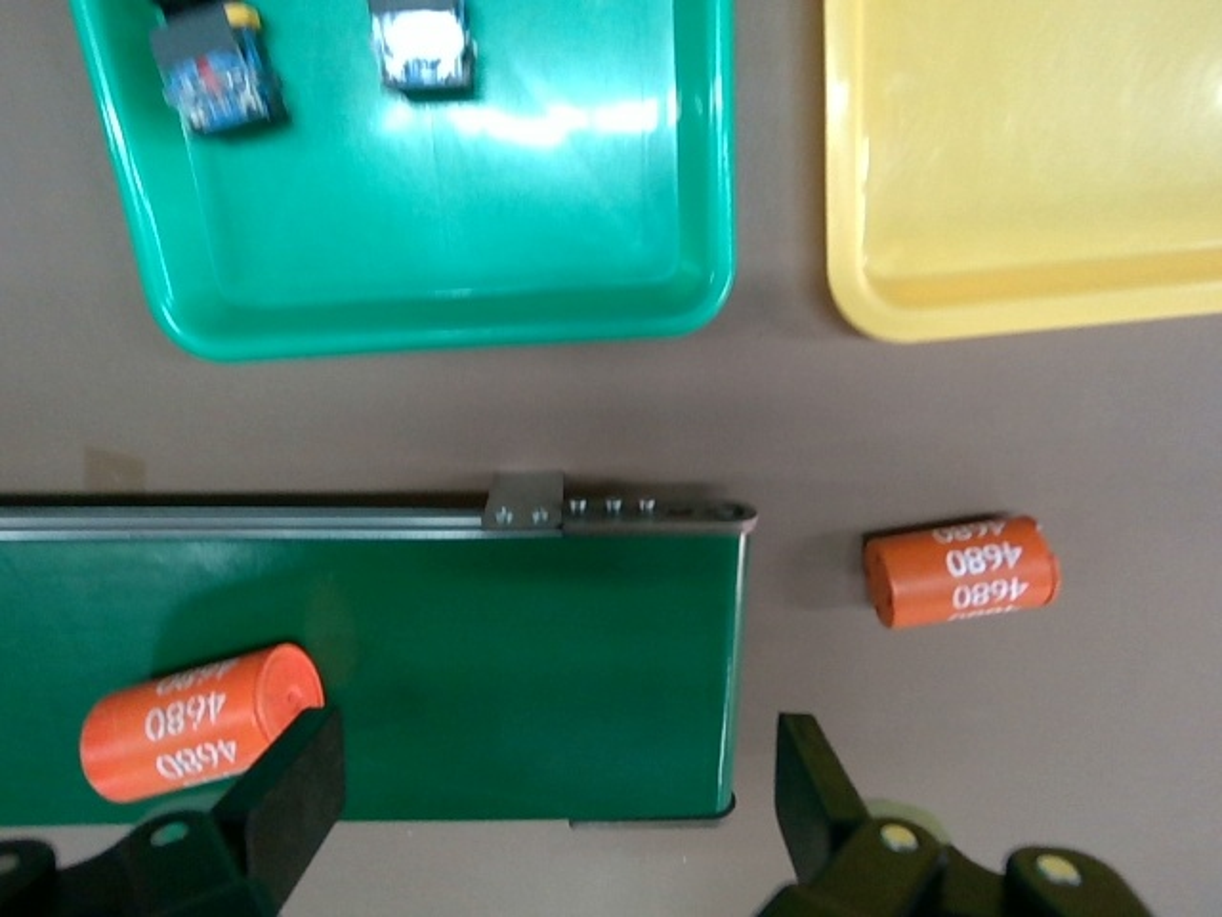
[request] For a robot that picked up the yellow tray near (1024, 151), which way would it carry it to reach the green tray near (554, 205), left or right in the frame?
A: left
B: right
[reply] A
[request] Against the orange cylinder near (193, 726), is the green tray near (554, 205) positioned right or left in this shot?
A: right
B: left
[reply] A
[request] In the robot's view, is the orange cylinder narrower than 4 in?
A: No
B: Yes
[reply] B
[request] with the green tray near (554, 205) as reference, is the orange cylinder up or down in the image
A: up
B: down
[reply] B
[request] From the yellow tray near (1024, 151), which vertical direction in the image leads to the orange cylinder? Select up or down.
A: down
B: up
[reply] A
